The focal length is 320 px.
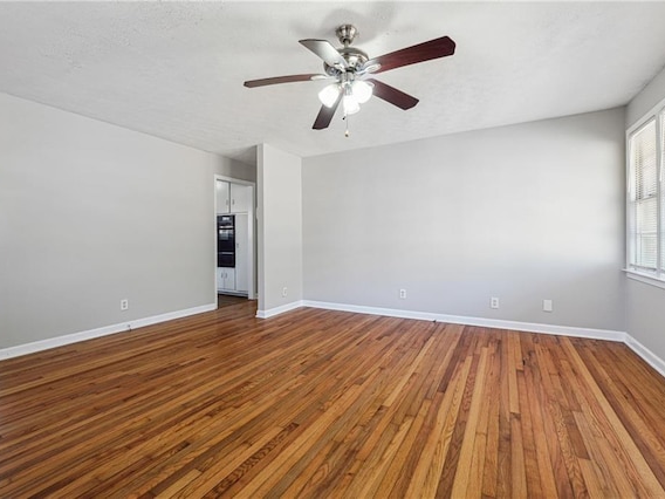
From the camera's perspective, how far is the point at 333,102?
2.25 meters

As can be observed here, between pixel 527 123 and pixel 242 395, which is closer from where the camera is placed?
pixel 242 395

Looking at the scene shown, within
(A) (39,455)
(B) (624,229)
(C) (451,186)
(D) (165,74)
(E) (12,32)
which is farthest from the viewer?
(C) (451,186)

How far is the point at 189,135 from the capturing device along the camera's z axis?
13.5 ft

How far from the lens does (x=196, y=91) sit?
291 cm

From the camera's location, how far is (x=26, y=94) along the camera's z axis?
9.55 ft

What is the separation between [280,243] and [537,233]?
342 cm

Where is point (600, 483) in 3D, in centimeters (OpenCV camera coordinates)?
(123, 107, 149)

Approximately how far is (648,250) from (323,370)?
324 cm

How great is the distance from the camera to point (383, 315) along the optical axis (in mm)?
4733

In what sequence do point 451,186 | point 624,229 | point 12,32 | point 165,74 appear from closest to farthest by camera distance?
point 12,32
point 165,74
point 624,229
point 451,186

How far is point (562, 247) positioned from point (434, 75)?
8.30 ft

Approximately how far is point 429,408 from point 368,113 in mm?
2894

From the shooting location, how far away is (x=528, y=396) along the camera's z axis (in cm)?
231

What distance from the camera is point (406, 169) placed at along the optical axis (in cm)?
458

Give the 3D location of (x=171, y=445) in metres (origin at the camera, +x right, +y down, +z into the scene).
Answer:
(-0.89, 1.08, 1.73)

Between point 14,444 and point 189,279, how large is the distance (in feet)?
10.1

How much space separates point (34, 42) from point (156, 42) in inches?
33.4

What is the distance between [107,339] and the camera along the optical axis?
356 cm

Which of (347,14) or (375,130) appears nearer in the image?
(347,14)

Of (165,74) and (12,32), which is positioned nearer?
(12,32)

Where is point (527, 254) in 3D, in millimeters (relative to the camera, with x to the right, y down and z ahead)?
(2345, 65, 3896)

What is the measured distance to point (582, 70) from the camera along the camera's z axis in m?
2.64
